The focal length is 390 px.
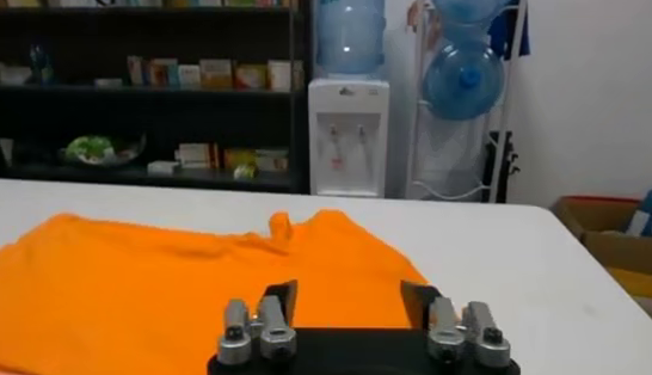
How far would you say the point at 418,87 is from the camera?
1.444m

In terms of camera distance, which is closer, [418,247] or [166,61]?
[418,247]

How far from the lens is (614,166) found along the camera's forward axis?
174.7 cm

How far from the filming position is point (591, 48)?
159.4 centimetres

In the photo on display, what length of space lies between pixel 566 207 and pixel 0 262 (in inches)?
76.82

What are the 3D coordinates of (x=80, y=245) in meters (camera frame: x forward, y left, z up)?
(0.501, 0.315, -0.074)

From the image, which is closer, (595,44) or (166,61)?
(595,44)

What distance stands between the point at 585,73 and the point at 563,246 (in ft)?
4.900

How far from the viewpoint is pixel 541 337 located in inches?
13.41

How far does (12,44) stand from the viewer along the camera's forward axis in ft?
6.289

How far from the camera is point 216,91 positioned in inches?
62.98

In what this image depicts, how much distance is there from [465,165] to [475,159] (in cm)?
5.5

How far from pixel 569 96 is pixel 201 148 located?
1658 millimetres

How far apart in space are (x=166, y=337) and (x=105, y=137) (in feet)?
5.985

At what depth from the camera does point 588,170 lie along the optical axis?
5.805 feet

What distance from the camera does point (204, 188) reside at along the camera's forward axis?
1.819 meters

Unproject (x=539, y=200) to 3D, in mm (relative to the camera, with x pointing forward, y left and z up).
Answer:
(1846, -1020, -60)

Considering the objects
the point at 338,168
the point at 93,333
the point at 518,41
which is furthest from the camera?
the point at 338,168

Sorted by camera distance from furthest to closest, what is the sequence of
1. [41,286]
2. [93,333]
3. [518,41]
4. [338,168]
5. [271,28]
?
[271,28] > [338,168] > [518,41] > [41,286] > [93,333]

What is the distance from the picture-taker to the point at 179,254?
0.477m

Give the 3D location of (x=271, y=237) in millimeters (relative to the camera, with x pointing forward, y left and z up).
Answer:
(509, 71, -65)

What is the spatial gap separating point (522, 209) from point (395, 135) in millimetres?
1254

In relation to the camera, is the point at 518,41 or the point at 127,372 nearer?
the point at 127,372
